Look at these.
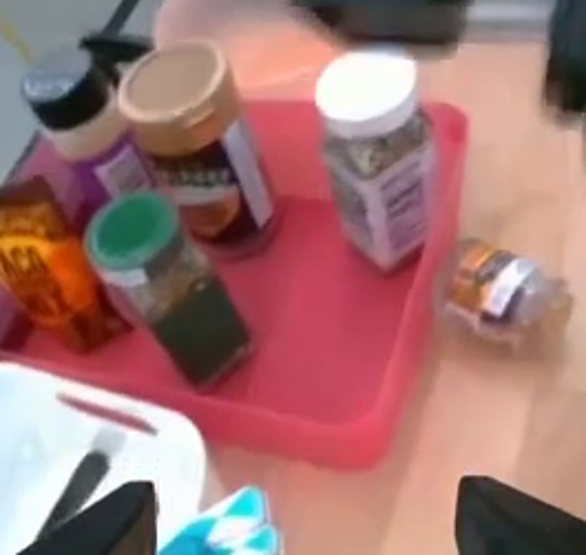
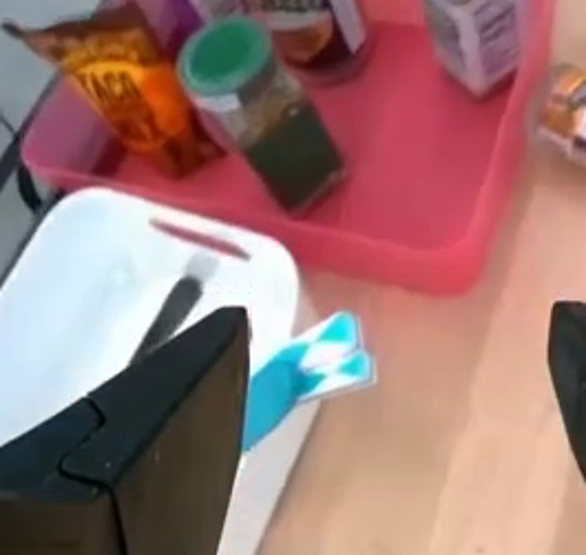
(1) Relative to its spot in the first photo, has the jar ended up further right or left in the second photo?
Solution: right
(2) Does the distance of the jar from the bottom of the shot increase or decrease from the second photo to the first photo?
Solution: decrease
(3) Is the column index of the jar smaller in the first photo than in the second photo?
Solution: yes
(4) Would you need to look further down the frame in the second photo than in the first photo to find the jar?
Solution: no
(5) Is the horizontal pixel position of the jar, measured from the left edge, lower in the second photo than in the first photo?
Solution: no
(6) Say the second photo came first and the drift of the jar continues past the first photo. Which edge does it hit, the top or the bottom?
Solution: the bottom
